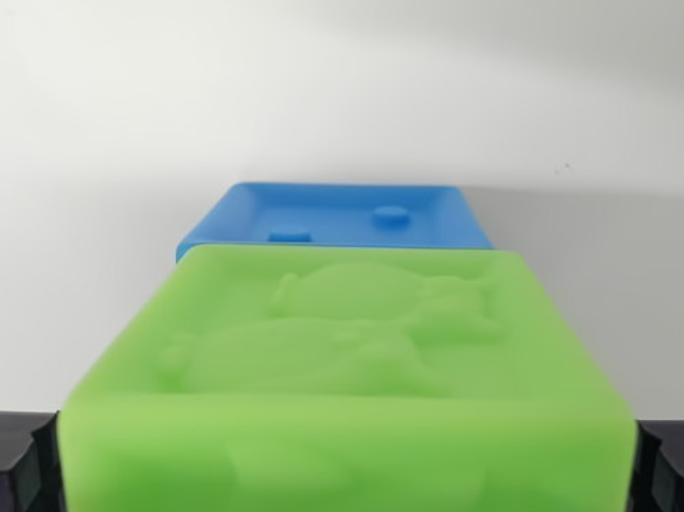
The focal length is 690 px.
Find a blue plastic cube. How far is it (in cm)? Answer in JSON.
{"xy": [357, 216], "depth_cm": 14.4}
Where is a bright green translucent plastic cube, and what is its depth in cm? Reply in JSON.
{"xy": [309, 413], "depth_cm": 6.8}
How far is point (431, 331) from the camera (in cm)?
8.4
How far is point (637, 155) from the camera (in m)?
0.16
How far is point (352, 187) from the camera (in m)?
0.16
